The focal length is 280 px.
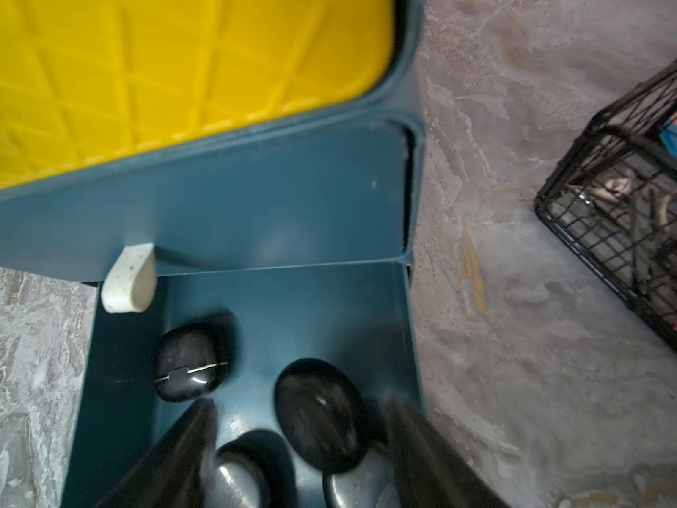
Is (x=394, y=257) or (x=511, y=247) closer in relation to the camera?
(x=394, y=257)

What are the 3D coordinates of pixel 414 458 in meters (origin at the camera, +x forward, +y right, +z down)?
(0.081, 0.020, 0.052)

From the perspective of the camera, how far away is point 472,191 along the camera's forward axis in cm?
19.5

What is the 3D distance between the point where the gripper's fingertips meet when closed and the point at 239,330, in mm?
109

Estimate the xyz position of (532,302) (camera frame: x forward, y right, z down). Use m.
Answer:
(0.170, 0.105, 0.025)

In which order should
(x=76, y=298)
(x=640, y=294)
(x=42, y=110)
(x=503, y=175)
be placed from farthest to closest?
(x=76, y=298), (x=503, y=175), (x=640, y=294), (x=42, y=110)

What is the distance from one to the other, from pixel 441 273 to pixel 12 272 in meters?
0.446

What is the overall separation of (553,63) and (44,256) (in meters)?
0.302

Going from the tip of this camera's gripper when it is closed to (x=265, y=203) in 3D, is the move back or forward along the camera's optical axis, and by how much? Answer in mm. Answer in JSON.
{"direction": "back", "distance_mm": 31}

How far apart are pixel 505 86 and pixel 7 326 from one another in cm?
50.2

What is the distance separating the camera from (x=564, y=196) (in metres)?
0.180

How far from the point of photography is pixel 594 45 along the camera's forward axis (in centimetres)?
20.6

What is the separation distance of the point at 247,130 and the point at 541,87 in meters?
0.233

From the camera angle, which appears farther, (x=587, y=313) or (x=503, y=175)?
(x=503, y=175)

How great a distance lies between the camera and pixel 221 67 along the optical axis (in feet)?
0.125

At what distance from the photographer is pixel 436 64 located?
0.761 ft

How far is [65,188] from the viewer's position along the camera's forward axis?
56mm

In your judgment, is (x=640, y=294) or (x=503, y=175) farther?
(x=503, y=175)

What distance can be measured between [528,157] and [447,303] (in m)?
0.101

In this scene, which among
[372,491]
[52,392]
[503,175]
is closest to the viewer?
[372,491]

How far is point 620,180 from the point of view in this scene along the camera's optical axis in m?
0.160

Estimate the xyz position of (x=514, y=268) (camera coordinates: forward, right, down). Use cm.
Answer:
(17.7, 10.0, 0.7)

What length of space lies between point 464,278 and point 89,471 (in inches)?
9.26

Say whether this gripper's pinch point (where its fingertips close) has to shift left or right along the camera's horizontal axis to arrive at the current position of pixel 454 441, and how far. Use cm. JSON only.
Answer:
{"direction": "right", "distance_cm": 7.1}

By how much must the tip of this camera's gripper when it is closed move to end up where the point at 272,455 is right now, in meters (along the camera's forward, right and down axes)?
(0.071, -0.028, 0.062)

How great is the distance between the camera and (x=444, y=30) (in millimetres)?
239

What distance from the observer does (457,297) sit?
178mm
